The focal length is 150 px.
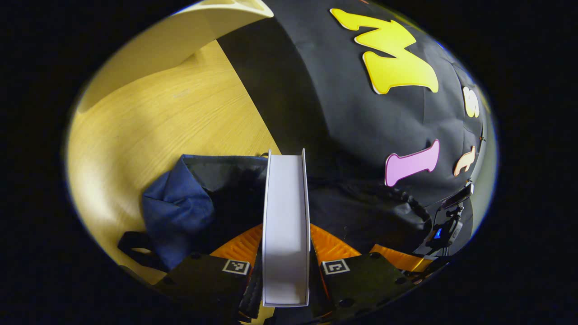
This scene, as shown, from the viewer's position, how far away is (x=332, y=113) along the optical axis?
1.121ft

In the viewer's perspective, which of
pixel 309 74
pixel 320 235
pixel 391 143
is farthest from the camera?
pixel 391 143

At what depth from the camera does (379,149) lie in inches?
15.95

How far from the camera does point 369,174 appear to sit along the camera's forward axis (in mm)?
510

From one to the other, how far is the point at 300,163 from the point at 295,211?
5.6 centimetres

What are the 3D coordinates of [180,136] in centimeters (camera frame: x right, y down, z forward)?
(-17.8, -5.3, 18.5)

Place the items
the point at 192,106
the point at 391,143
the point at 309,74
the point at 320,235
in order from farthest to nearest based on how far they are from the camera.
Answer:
the point at 391,143
the point at 309,74
the point at 192,106
the point at 320,235

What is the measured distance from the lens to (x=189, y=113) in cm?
19.5

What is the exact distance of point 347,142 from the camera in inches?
15.97

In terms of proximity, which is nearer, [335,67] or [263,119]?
[335,67]

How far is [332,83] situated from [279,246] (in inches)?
14.27

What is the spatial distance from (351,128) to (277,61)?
11.24 inches

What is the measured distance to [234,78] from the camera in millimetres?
295

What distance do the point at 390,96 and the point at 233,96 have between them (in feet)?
1.333

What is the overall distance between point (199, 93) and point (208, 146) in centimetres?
12.7

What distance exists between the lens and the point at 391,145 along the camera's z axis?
1.260 ft

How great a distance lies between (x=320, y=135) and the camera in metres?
0.404

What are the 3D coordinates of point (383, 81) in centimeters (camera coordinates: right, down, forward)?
(23.8, -23.7, 23.9)

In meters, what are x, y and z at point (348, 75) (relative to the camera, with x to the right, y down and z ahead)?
(0.143, -0.237, 0.254)

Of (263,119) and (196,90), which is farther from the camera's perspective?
(263,119)

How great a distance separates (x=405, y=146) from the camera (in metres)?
0.372

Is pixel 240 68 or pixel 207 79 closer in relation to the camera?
pixel 207 79

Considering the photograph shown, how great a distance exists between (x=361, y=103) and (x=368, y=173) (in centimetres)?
32.7
